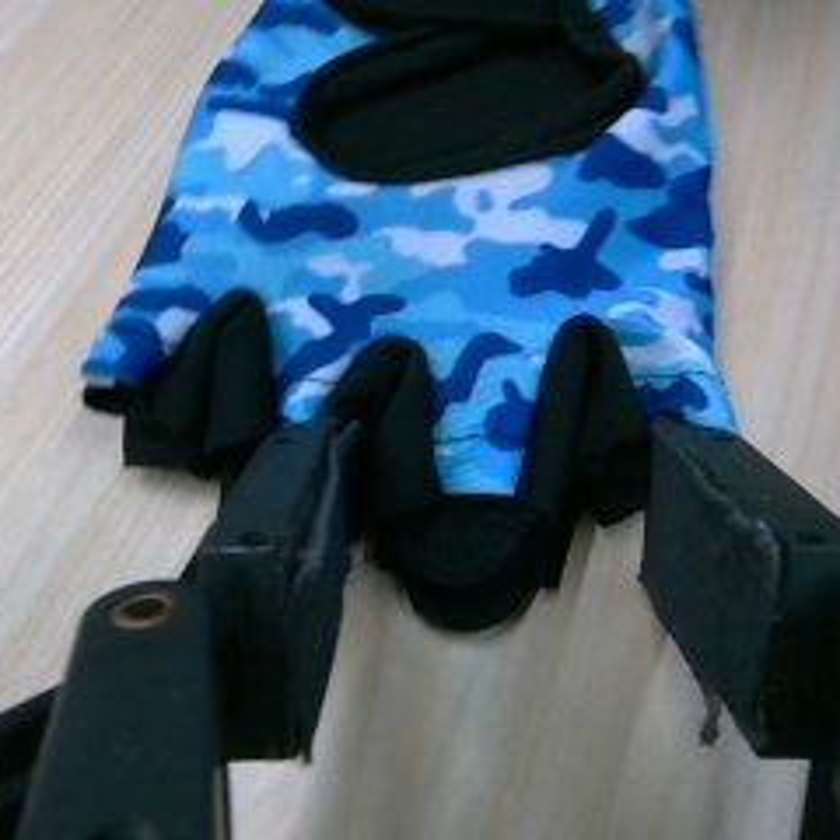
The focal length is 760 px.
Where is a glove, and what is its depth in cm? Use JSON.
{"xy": [425, 271], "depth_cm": 12.6}
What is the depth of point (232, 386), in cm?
10.6
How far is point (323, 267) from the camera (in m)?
0.125
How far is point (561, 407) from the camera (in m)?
0.100
